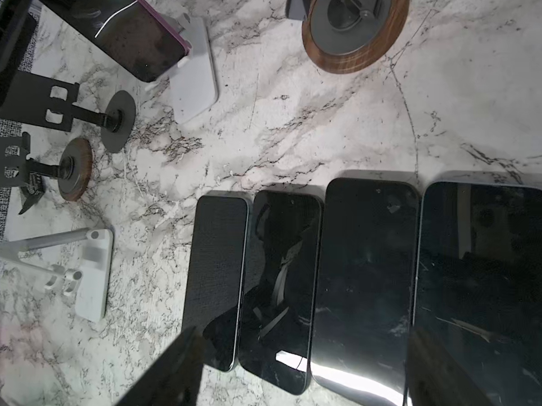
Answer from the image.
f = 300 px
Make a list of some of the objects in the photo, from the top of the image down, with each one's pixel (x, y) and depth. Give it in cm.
white phone stand: [193, 89]; 34.7 cm
black smartphone: [281, 252]; 25.6 cm
black smartphone: [213, 294]; 28.8 cm

